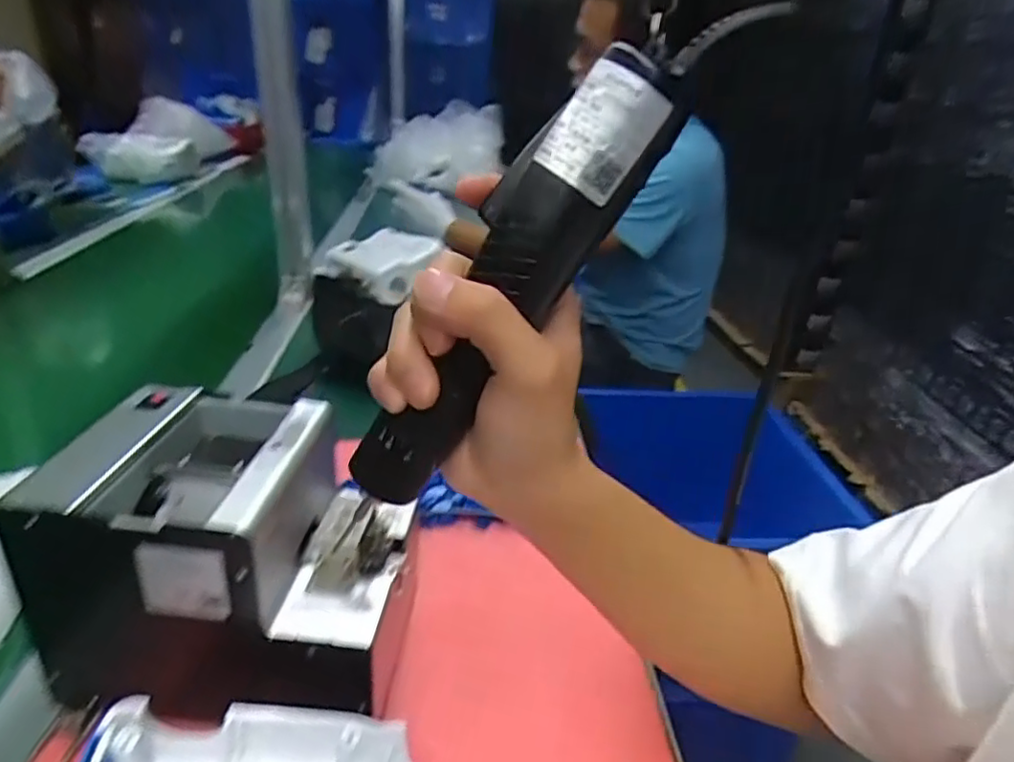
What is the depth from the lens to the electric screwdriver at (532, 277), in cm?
23.9
